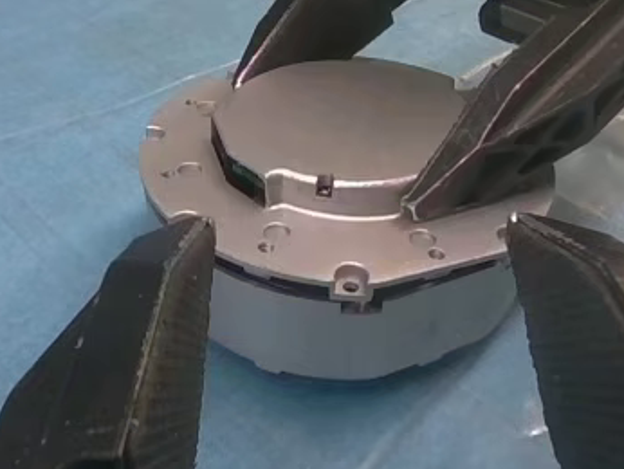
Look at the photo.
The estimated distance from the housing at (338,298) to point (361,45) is 89 millimetres.
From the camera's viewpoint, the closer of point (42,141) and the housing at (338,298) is the housing at (338,298).
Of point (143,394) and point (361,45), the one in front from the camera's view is point (143,394).
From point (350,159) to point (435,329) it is 39 millimetres.
